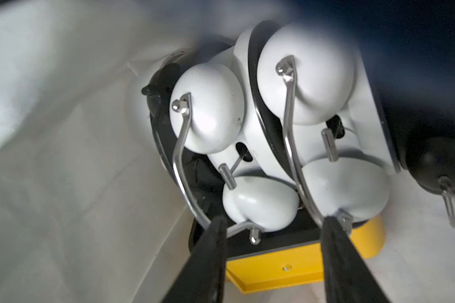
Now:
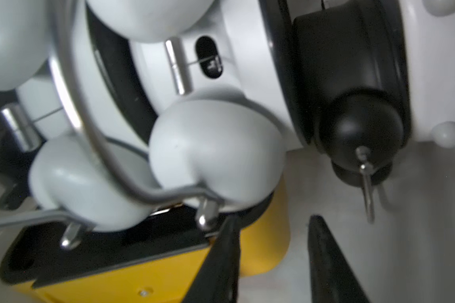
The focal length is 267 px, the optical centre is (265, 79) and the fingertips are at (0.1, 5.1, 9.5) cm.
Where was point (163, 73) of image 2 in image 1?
[306, 140]
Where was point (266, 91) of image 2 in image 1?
[377, 149]
